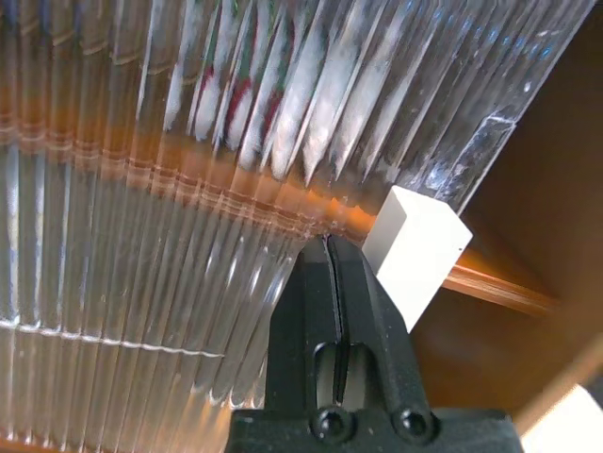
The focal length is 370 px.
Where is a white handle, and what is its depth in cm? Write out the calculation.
Location: (415, 255)
Edges: (370, 230), (444, 279)
Size in the image = sqrt((444 - 370)^2 + (279 - 230)^2) = 89 px
Physical size: about 2.4 cm
Depth = focal length * physical size / size in the image = 370 * 2.4 / 89 = 10.0 cm
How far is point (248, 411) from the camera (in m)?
0.060
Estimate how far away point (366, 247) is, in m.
0.107
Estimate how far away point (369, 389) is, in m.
0.067
